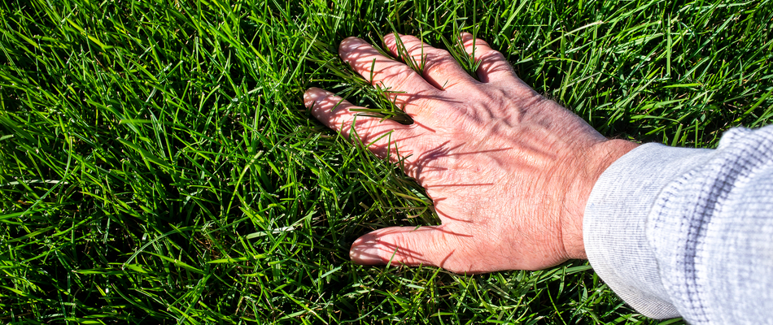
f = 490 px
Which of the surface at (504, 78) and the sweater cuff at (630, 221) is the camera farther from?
surface at (504, 78)
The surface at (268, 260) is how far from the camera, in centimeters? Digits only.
35.0
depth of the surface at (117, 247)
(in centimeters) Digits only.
36.8
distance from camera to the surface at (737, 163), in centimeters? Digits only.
22.3
